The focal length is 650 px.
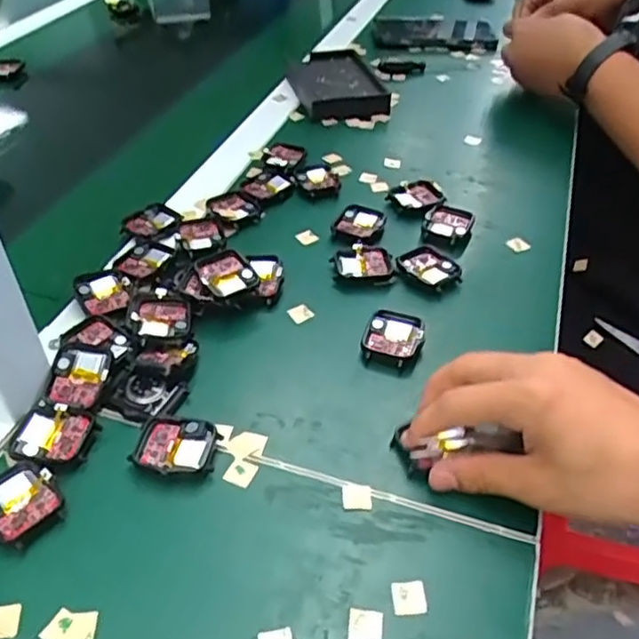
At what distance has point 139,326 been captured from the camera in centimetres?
42.3

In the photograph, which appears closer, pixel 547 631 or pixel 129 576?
pixel 129 576

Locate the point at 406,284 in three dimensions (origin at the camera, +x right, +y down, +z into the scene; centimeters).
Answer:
(6.6, -2.6, 48.9)

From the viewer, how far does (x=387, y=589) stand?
31.8 centimetres

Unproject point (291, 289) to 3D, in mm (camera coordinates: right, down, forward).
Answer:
(-21, -23, 481)

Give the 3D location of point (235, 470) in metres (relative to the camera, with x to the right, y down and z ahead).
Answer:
(-0.048, 0.086, 0.366)

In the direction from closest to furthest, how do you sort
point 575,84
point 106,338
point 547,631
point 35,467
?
point 35,467 → point 106,338 → point 575,84 → point 547,631

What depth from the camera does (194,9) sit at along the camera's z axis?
4.744 feet

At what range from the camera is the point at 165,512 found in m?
0.343

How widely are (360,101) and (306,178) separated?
163mm

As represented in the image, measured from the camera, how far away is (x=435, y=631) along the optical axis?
0.303 metres

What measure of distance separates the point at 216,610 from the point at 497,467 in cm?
15.8

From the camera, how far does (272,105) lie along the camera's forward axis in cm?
73.8

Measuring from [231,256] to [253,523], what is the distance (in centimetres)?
20.2

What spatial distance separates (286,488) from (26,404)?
0.165 m

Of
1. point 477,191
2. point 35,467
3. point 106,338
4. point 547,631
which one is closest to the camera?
point 35,467

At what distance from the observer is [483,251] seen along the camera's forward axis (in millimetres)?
536

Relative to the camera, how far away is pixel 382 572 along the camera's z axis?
1.062 ft

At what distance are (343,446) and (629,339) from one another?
1.617 feet

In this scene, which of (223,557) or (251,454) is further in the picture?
(251,454)

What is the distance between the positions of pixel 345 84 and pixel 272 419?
0.469m

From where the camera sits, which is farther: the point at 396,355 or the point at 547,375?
the point at 396,355

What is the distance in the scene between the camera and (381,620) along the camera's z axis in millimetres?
306
